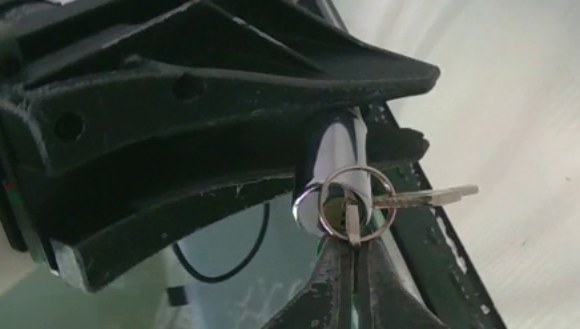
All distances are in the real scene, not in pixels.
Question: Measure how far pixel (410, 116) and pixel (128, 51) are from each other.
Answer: around 23.7 cm

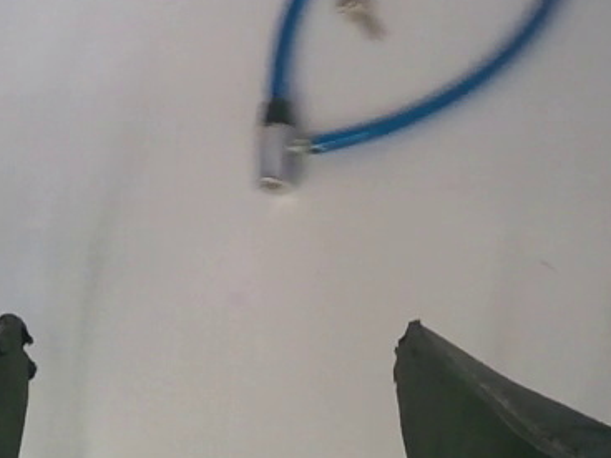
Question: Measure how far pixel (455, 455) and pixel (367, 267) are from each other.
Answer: around 31.7 cm

